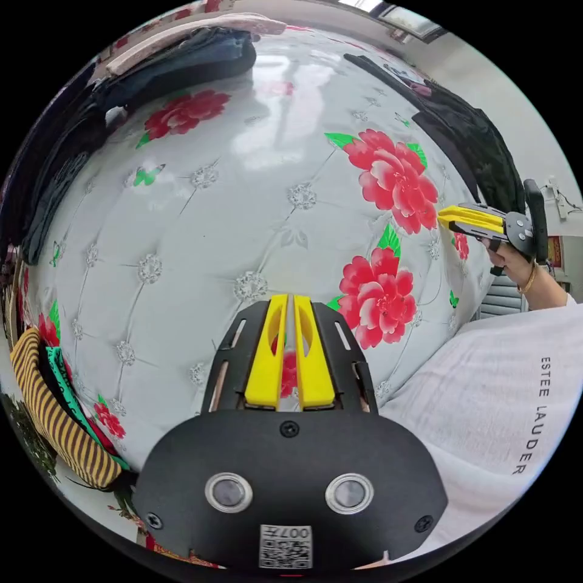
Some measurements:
1. How far away does point x=350, y=438 sit from the point where this was shot?
A. 4.2 cm
B. 26.4 cm
C. 14.3 cm
D. 7.8 cm
A
2. How far off is point x=323, y=415 from point x=282, y=417?
A. 7.5 cm
B. 4.3 cm
C. 2.4 cm
D. 1.4 cm
D
3. How much distance separates the camera from point x=282, y=417?
A. 20.5 cm
B. 2.4 cm
C. 4.9 cm
D. 10.0 cm
C
4. Does point x=375, y=433 lie beyond 2 cm of the camera?
A. No
B. Yes
B
